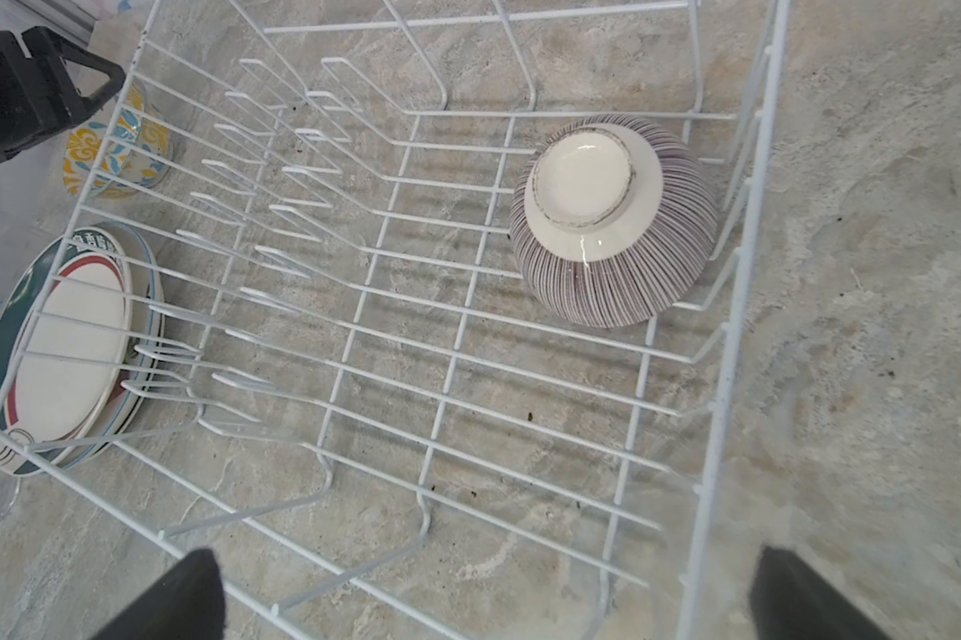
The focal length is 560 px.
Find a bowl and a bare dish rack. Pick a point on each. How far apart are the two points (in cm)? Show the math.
Bowl: at (612, 212), depth ~ 25.7 cm
Bare dish rack: at (439, 466), depth ~ 34.9 cm
Offset in the image plane ~ 16.4 cm
Depth offset = 34.9 - 25.7 = 9.2 cm
Total distance = sqrt(offset in the image plane**2 + depth offset**2) = sqrt(16.4**2 + 9.2**2) = 18.8 cm
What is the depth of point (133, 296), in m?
0.443
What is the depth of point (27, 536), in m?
0.504
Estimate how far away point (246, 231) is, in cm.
49.4
